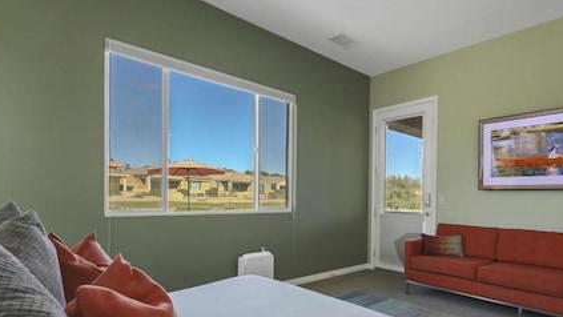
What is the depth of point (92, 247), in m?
1.500
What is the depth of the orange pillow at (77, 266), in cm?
119.0
